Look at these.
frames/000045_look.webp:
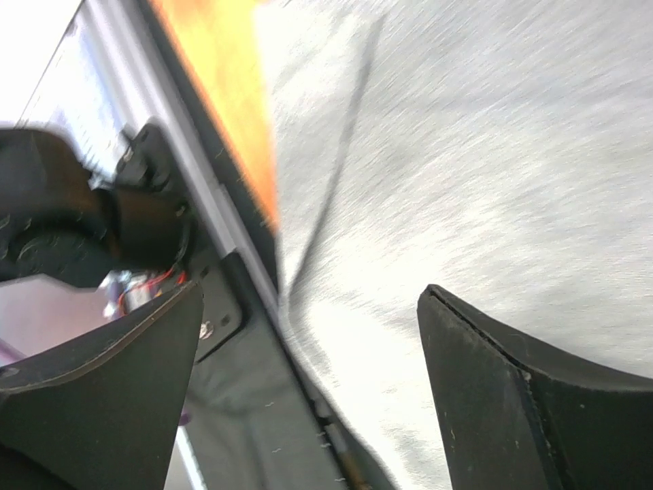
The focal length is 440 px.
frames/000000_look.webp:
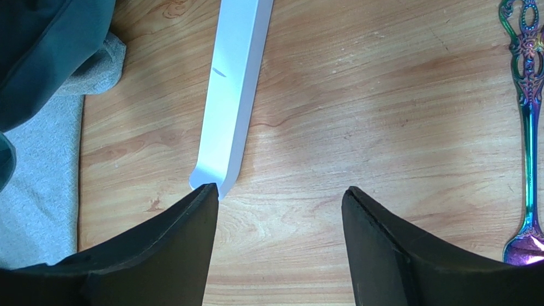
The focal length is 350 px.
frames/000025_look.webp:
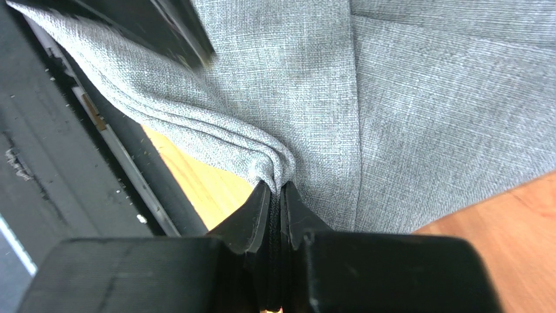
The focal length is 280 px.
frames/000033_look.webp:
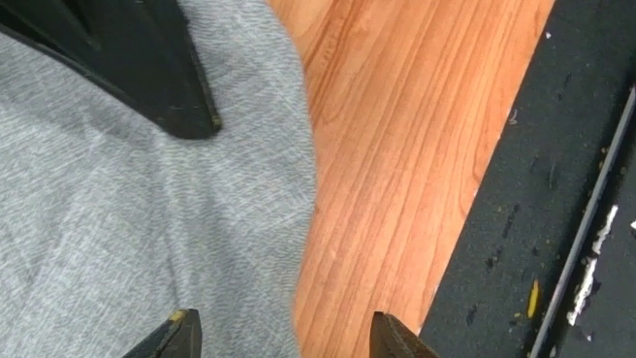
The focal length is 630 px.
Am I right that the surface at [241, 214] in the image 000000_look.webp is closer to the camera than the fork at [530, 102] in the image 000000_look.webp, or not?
no
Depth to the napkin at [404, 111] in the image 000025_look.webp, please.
roughly 13.5 cm
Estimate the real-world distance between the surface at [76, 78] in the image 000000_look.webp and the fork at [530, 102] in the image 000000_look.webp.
roughly 33.2 cm
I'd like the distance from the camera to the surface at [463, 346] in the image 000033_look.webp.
roughly 20.8 cm
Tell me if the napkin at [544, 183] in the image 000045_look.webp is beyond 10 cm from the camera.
yes
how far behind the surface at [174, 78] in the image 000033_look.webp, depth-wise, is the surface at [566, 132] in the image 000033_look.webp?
roughly 7.1 cm
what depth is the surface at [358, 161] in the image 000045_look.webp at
roughly 26.3 cm
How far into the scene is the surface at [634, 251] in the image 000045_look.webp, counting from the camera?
roughly 18.6 cm
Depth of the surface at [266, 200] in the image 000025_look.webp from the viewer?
roughly 11.5 cm
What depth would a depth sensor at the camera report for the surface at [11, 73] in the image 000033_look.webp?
roughly 21.5 cm
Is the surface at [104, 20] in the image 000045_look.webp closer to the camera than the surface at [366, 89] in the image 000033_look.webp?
no
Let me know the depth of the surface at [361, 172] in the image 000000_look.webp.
roughly 23.6 cm
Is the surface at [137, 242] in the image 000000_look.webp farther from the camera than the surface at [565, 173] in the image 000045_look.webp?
no
